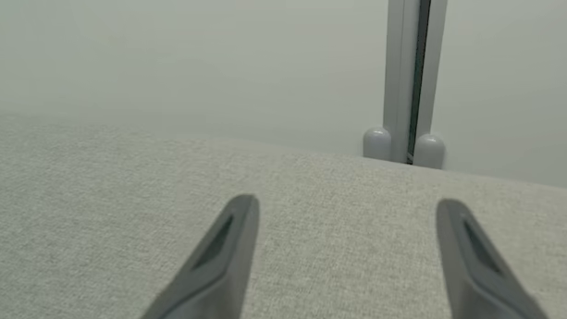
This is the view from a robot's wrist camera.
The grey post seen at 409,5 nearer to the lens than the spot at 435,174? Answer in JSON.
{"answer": false}
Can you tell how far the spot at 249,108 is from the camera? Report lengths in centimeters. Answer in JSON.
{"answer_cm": 64.8}
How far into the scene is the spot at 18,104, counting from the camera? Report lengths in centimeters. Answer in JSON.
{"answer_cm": 84.2}
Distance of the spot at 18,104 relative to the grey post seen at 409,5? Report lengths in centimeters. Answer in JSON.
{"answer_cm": 68.5}
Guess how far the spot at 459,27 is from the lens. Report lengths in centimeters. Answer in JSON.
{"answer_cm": 47.9}
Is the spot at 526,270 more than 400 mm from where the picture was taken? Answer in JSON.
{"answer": false}
